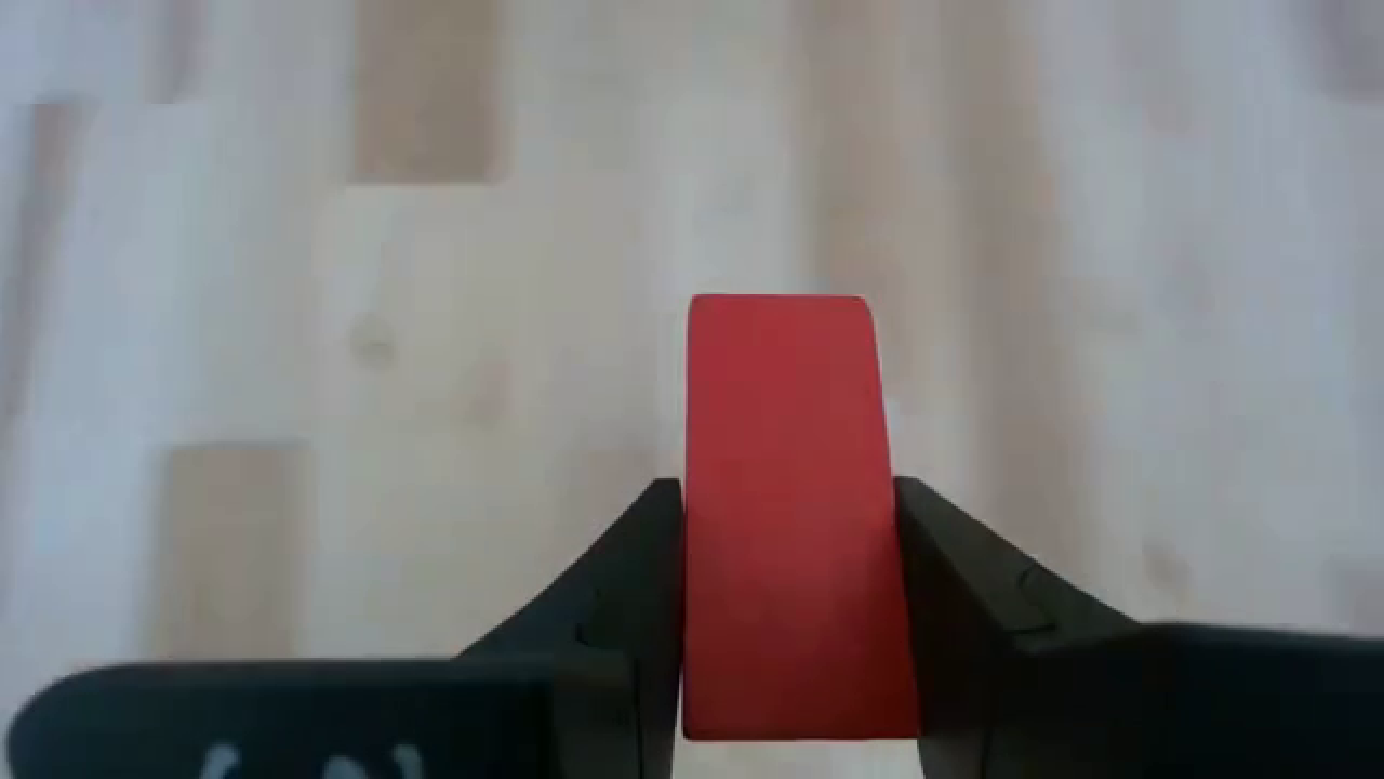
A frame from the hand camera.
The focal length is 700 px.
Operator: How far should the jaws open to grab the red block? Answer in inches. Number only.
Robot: 1.1
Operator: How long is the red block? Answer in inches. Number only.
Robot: 2.4
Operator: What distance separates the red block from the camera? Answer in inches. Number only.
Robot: 3.4
